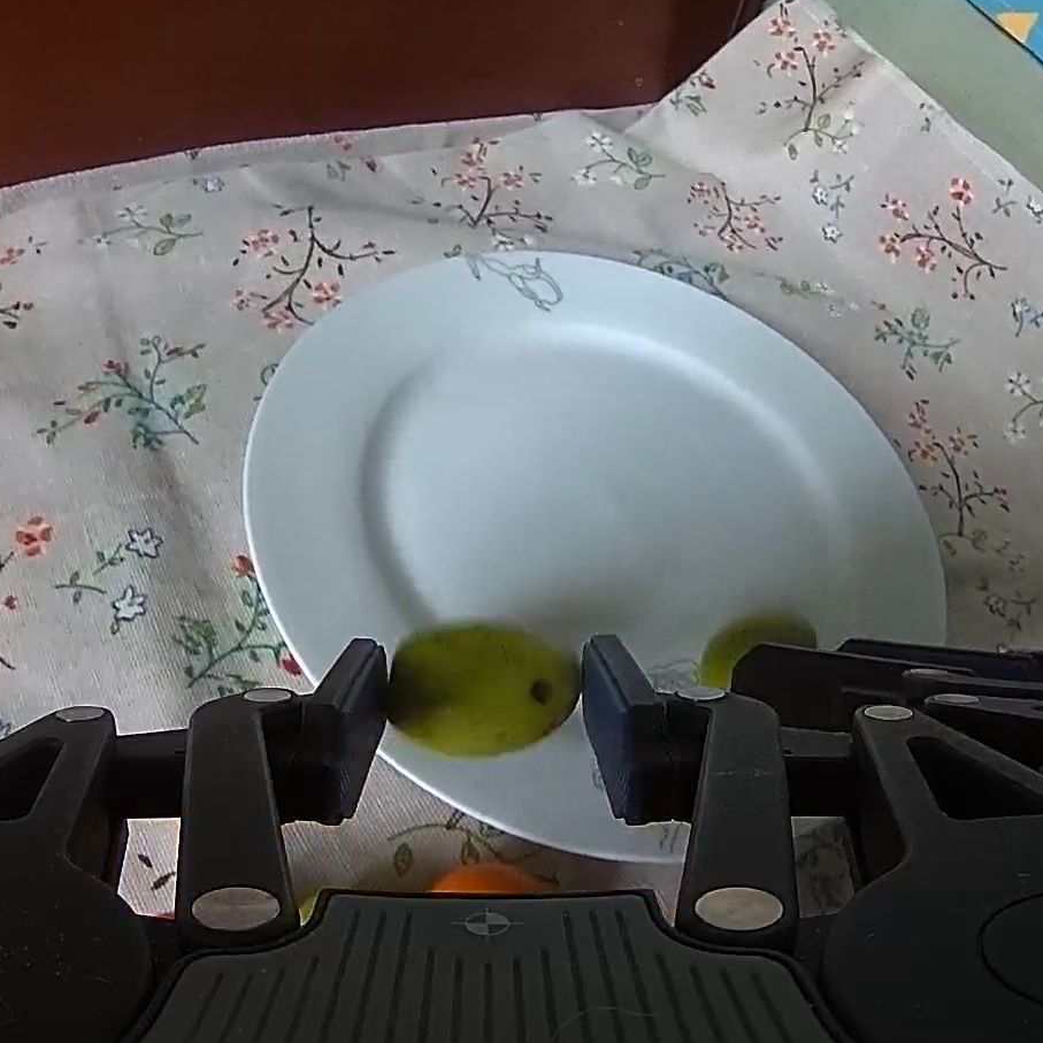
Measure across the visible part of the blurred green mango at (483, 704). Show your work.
Real size ~ 2.3 cm
Endpoints: (483, 622), (483, 758)
Size in pixels = 758 - 622 = 136 px
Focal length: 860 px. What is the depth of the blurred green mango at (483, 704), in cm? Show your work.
Distance from the camera = focal length * real size / size in pixels = 860 * 2.3 / 136 = 14.5 cm
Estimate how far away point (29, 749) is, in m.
0.087
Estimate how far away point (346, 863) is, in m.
0.165
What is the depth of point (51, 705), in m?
0.171
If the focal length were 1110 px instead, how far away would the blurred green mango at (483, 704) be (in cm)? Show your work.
Distance from the camera = focal length * real size / size in pixels = 1110 * 2.3 / 136 = 18.8 cm
